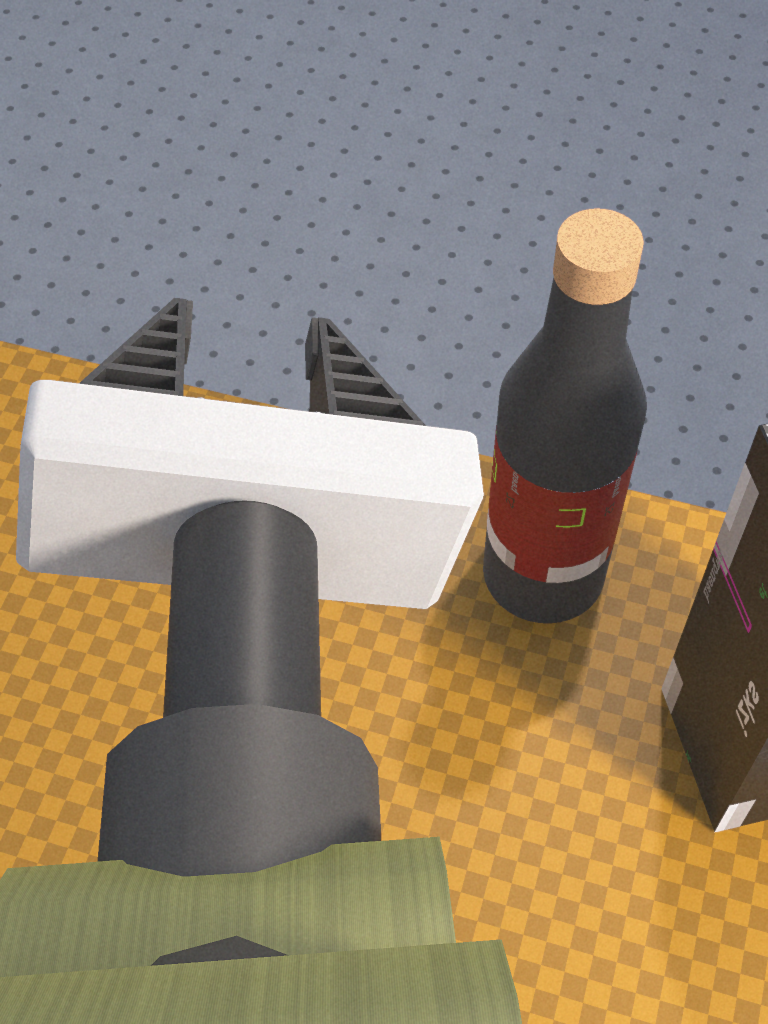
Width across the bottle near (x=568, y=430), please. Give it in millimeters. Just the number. 59
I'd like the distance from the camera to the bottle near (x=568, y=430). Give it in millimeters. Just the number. 535
